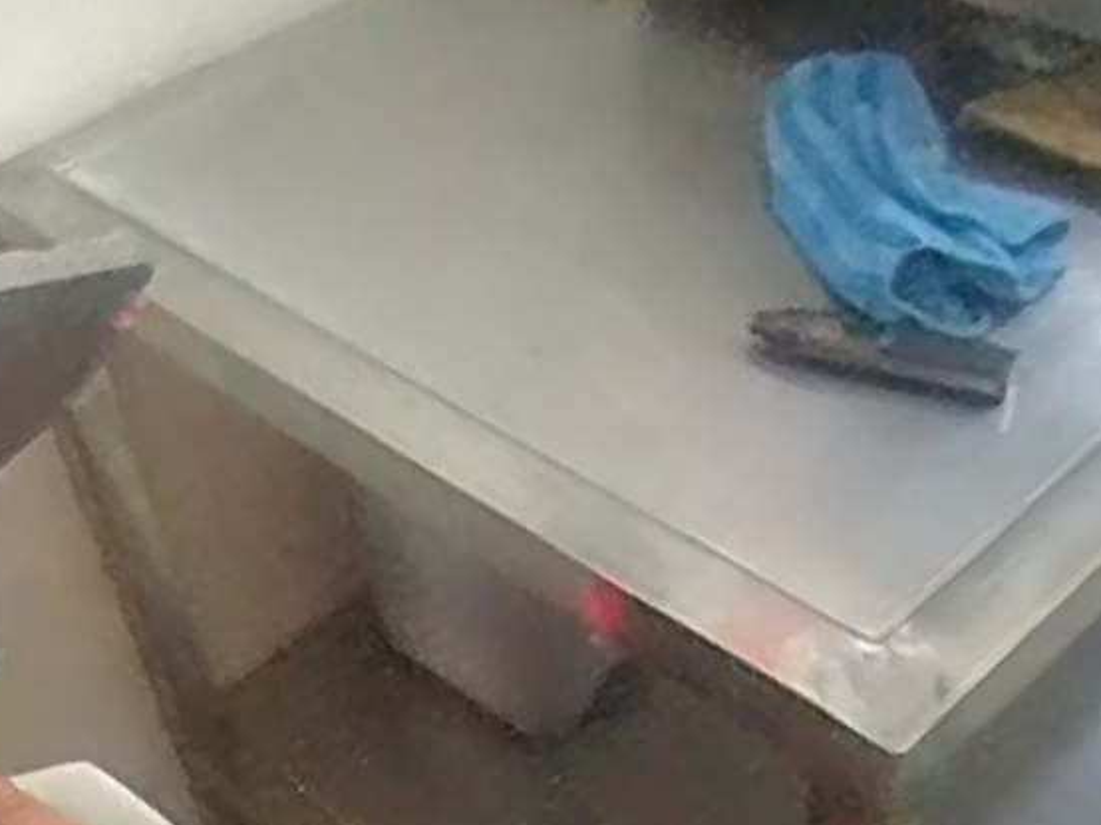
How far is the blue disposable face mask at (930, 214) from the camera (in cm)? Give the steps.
Edge pixels: (770, 84), (1017, 318)
Real size ≈ 17.1 cm
Size in pixels = √((1017 - 770)² + (318 - 84)²) = 340 px
Focal length ≈ 1520 px
Distance = focal length × real size / size in pixels = 1520 × 17.1 / 340 = 76.4 cm
